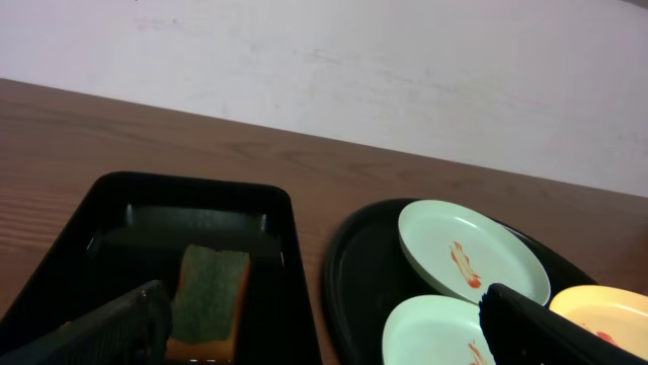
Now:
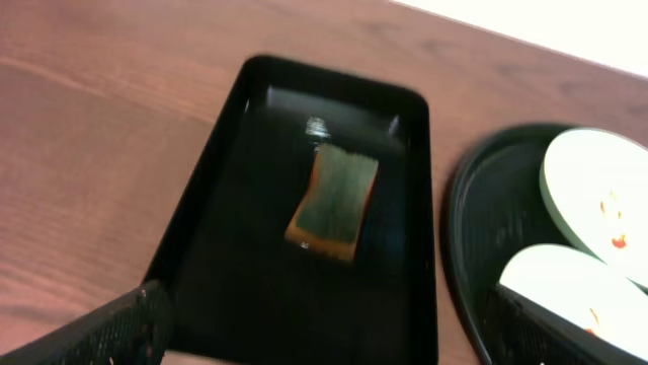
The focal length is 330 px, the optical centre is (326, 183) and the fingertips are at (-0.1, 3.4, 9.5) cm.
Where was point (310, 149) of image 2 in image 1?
[178, 257]
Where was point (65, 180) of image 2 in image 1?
out of view
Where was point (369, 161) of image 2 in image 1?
[238, 254]
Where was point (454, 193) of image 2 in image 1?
[327, 268]
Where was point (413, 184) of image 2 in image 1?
[288, 269]
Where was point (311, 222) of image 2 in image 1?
[180, 327]
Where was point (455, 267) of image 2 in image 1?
[339, 333]
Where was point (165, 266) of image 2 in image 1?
out of view
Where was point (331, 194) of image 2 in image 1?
[200, 292]
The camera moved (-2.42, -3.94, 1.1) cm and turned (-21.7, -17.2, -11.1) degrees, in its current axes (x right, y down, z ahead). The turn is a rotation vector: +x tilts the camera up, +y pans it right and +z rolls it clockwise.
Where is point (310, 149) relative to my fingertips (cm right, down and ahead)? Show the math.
Same point in image 1: (178, 257)
Lens distortion: small
Corrected for the turn = (178, 257) rotated by (21.7, 17.2, 11.1) degrees = (287, 111)
Parallax in y = 111 - 149 = -38 px
Pixels from centre = 111 - 183 = -72 px
Depth = (focal length · move down - pixels from centre · move ahead) / parallax = (330 · (-3.94) - (-72) · 1.1) / (-38) = (-1300.2 - (-79.2)) / (-38) = -1221 / (-38) = 32.1 cm
Right of the camera = (x - centre x) · depth / focal length = (310 - 326) · 32.1 / 330 = -1.6 cm
Down from the camera = (y - centre y) · depth / focal length = (149 - 183) · 32.1 / 330 = -3.3 cm
From the fingertips = (right, down, depth) - fingertips = (-1.6, -3.3, 32.1) - (-0.1, 3.4, 9.5) = (-1.5, -6.7, 22.6) cm
Is that point where the fingertips would close? no
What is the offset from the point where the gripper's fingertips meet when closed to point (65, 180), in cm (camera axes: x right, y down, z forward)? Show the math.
Same point in image 1: out of view, so can't triangulate
Depth ≈ 26.1 cm
Right of the camera ≈ -21.0 cm
Down from the camera ≈ -0.2 cm
From the fingertips = (right, down, depth) - fingertips = (-21.0, -0.2, 26.1) - (-0.1, 3.4, 9.5) = (-20.9, -3.6, 16.6) cm
Is that point where the fingertips would close? no
